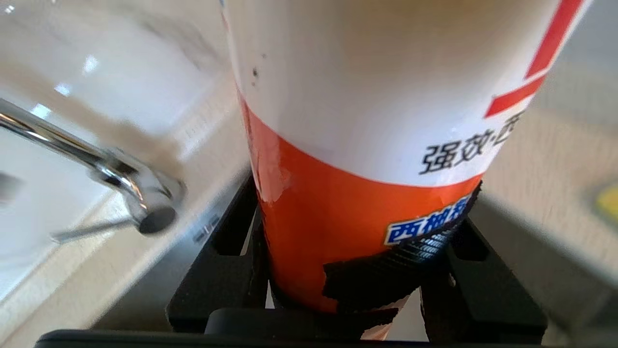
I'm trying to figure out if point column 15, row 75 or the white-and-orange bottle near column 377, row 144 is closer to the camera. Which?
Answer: the white-and-orange bottle near column 377, row 144
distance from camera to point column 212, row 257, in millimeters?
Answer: 86 mm
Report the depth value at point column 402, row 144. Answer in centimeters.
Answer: 5.3 cm
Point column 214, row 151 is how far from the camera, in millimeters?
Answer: 473 mm
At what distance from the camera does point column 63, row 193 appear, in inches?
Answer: 15.7 in
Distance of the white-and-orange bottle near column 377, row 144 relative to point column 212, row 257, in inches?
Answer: 2.2 in
